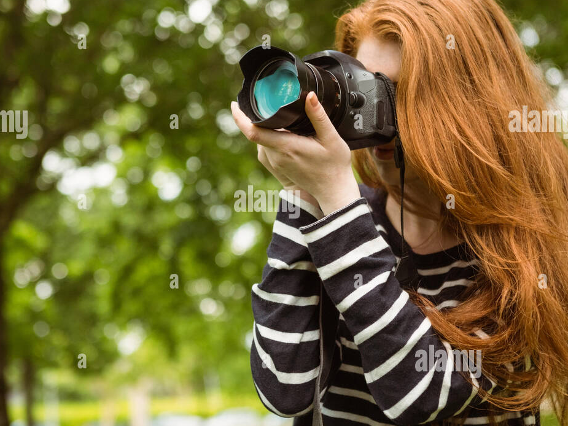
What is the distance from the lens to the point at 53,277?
11385 mm

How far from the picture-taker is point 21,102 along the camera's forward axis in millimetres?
9581

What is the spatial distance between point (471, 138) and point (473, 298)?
338 millimetres

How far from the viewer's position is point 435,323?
1355 millimetres

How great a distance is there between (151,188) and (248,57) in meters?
8.07

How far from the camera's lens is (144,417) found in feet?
122

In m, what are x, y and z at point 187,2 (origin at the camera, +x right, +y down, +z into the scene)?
(-0.90, -1.96, 6.44)

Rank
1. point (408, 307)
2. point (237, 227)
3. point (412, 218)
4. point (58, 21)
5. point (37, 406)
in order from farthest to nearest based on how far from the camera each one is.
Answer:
point (37, 406)
point (237, 227)
point (58, 21)
point (412, 218)
point (408, 307)

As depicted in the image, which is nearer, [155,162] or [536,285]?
[536,285]

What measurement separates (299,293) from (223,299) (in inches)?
349

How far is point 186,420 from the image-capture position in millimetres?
33544

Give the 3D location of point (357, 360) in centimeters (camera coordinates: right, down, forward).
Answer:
(16, 33, 154)

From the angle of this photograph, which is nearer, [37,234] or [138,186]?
[138,186]

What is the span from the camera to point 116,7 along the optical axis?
622 centimetres

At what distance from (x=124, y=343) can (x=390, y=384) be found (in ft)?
48.6

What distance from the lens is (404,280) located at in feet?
5.10

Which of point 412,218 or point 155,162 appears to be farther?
point 155,162

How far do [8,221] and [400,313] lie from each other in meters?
7.44

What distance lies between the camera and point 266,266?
4.91 feet

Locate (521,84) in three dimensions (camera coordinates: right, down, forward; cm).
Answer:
(55, -30, 162)

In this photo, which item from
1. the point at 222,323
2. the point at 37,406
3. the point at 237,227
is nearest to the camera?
the point at 237,227

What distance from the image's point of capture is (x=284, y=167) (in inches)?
55.5

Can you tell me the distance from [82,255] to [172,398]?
2962cm
